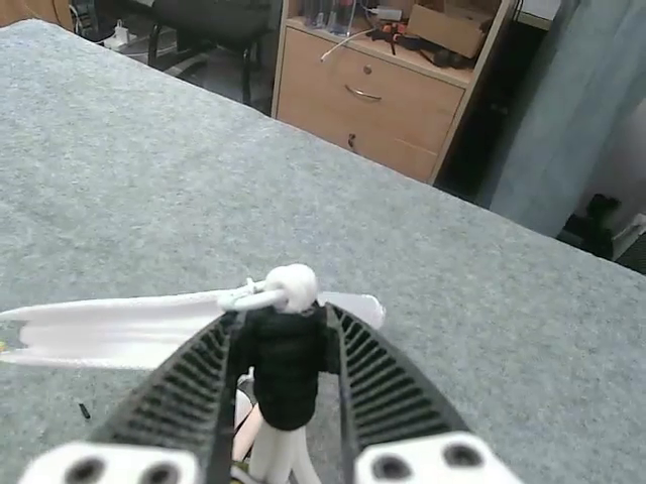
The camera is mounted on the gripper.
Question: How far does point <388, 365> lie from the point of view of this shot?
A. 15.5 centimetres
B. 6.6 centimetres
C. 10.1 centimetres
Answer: C

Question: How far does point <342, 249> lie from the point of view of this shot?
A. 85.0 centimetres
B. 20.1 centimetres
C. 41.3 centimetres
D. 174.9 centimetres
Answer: C

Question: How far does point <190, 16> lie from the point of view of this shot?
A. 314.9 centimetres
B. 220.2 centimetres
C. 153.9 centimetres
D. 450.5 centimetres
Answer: C

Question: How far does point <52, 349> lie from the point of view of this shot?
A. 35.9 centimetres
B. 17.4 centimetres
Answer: B

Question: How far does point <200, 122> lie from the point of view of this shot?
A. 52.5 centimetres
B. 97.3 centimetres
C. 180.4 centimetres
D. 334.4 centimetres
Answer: A

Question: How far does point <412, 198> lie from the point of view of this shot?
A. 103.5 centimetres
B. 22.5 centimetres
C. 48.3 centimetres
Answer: C

